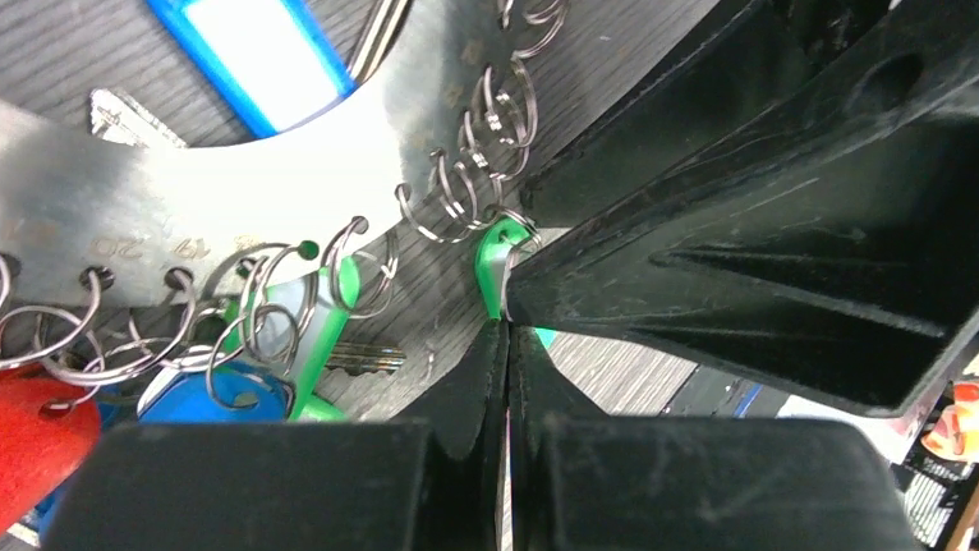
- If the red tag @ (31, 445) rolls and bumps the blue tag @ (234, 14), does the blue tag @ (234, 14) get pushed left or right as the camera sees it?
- right
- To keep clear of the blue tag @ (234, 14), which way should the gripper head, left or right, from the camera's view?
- right
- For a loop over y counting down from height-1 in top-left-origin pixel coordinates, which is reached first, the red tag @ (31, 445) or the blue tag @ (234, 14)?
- the red tag
